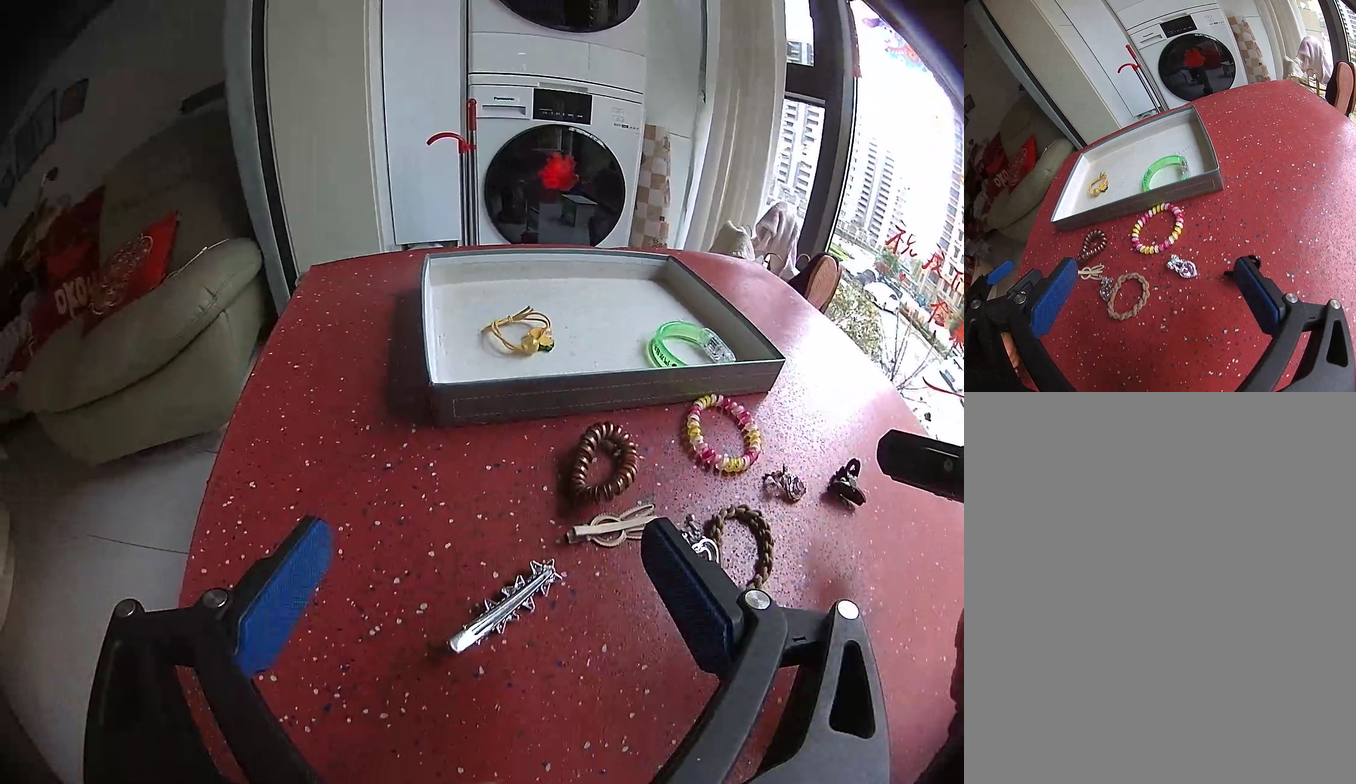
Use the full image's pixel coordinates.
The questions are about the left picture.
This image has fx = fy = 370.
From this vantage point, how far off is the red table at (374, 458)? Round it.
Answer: 22 centimeters
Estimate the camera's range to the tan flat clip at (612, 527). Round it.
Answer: 18 centimeters
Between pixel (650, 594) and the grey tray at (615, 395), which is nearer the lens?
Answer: Pixel (650, 594)
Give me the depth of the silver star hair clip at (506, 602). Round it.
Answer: 15 centimeters
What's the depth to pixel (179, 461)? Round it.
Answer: 86 centimeters
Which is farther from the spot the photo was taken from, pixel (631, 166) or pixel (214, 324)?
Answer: Pixel (631, 166)
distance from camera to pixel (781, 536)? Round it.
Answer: 17 centimeters
